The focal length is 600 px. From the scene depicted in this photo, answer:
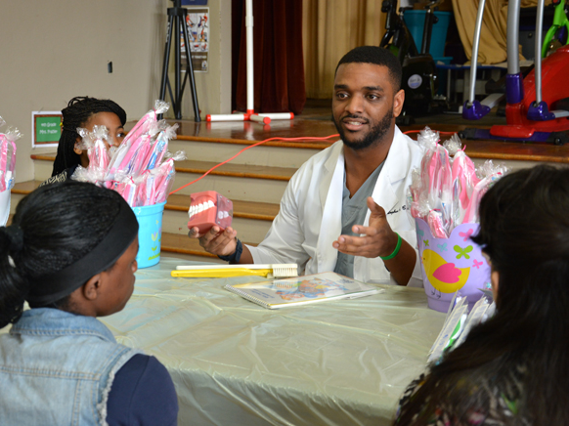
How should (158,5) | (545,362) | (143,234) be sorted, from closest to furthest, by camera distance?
1. (545,362)
2. (143,234)
3. (158,5)

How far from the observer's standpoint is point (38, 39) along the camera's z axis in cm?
366

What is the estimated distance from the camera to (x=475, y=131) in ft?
11.7

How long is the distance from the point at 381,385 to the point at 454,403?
13.2 inches

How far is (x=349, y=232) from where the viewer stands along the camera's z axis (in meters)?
1.87

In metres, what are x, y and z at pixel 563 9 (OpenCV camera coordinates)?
(2.01, -1.47, 4.29)

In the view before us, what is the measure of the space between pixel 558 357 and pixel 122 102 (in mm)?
4169

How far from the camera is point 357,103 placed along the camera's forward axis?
1872 mm

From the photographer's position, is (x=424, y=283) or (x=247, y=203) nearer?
(x=424, y=283)

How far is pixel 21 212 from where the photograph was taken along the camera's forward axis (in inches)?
32.0

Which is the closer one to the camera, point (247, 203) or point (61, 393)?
point (61, 393)

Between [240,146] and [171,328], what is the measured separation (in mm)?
2449

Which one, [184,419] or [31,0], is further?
[31,0]

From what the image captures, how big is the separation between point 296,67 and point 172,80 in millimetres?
1183

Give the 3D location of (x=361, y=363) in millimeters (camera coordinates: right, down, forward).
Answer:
(134, 263, 1040)

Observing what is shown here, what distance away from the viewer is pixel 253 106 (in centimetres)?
509

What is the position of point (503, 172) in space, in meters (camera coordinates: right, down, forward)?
(0.48, -0.09, 1.32)

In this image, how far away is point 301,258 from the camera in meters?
2.04

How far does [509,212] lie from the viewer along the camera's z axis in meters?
0.64

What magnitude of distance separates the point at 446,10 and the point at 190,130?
126 inches

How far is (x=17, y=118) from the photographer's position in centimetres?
361

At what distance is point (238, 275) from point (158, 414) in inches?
30.4

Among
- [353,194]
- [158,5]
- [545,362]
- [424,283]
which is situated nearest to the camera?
[545,362]
